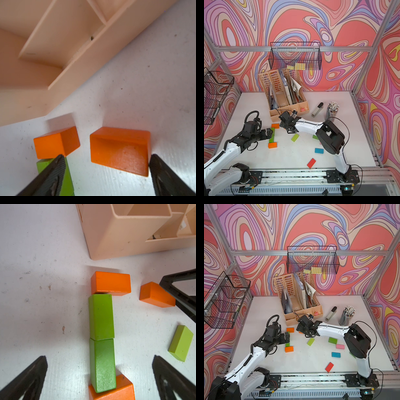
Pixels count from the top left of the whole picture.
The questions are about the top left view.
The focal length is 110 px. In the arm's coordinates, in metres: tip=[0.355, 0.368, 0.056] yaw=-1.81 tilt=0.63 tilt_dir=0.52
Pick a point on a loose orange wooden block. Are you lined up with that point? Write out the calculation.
Loose orange wooden block: at (120, 151)
Going straight down, the gripper lands at: (115, 152)
Gap right in the image ~ 0.005 m
Gap up in the image ~ 0.002 m
Image right, in the arm's axes = (cos(yaw), sin(yaw)) = (cos(-1.81), sin(-1.81)) = (-0.237, -0.972)
Image up, in the arm's axes = (-sin(yaw), cos(yaw)) = (0.972, -0.237)
Move = gap right * image right + gap up * image up = 0.005 * (-0.237, -0.972) + 0.002 * (0.972, -0.237) = (0.001, -0.005) m
Target = tip + move = (0.355, 0.368) + (0.001, -0.005) = (0.356, 0.363) m
Distance to move = sqrt(0.001**2 + (-0.005)**2) = 0.005 m
Lined up (within 0.02 m)? 0.005 < 0.02, so yes
